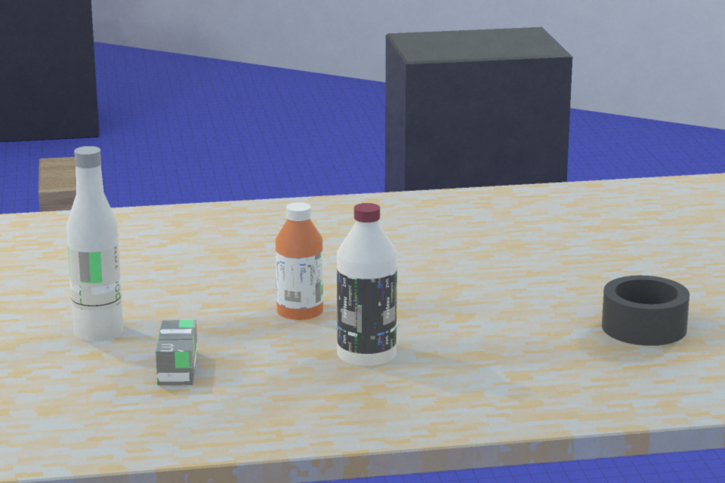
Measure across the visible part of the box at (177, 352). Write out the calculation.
True size ~ 4.9 cm
Opposite edges: (155, 352), (197, 352)
Size in the image = 197 - 155 = 42 px
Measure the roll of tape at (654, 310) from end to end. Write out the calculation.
True size ~ 10.1 cm
Opposite edges: (603, 308), (688, 312)
Size in the image = sqrt((688 - 603)**2 + (312 - 308)**2) = 85 px
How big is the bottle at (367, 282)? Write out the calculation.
True size ~ 19.1 cm
Opposite edges: (367, 203), (367, 365)
Size in the image = 365 - 203 = 162 px
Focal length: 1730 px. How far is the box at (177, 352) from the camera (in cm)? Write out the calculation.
Depth = focal length * true size / size in the image = 1730 * 4.9 / 42 = 201.8 cm
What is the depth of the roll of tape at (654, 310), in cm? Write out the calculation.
Depth = focal length * true size / size in the image = 1730 * 10.1 / 85 = 205.6 cm
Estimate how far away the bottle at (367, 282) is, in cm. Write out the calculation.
Depth = focal length * true size / size in the image = 1730 * 19.1 / 162 = 204.0 cm
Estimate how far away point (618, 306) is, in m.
2.060
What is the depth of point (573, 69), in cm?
508.9
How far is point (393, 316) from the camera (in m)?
2.005
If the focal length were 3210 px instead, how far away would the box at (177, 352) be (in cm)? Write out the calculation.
Depth = focal length * true size / size in the image = 3210 * 4.9 / 42 = 374.5 cm
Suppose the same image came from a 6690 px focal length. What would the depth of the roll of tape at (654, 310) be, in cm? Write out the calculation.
Depth = focal length * true size / size in the image = 6690 * 10.1 / 85 = 794.9 cm
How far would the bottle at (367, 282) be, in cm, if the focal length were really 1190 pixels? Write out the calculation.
Depth = focal length * true size / size in the image = 1190 * 19.1 / 162 = 140.3 cm
